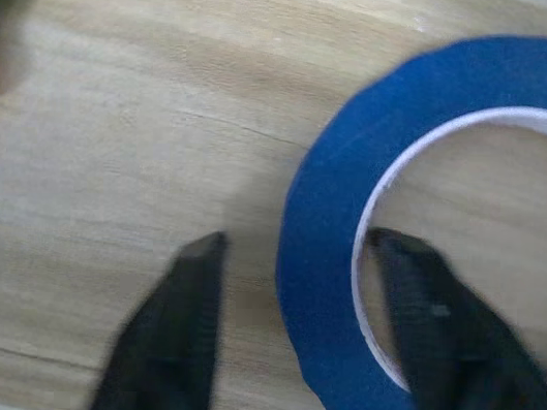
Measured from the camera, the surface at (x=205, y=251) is 8.9 cm away.
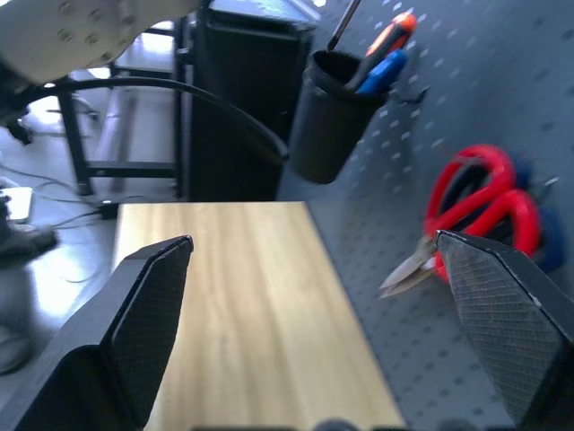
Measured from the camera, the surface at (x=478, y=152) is 21.9 cm away.
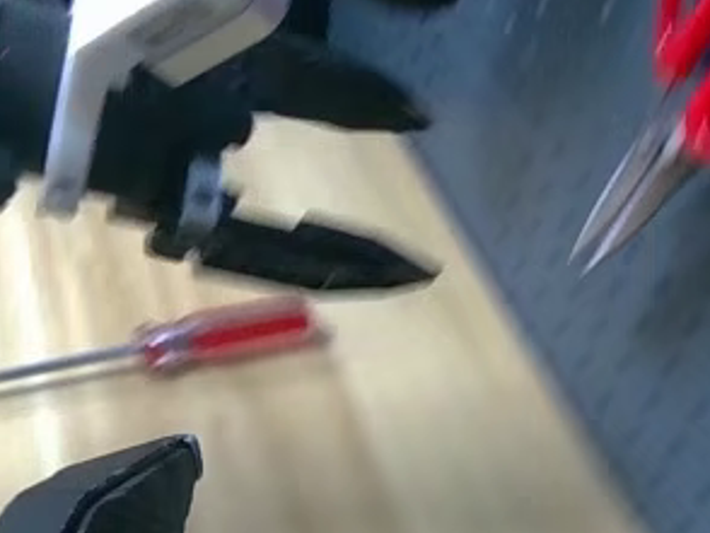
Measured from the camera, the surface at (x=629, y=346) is 40.4 cm away.
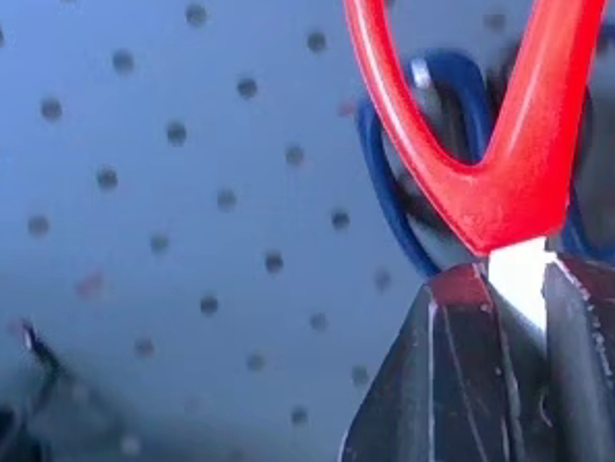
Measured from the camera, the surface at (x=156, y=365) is 26.9 cm away.
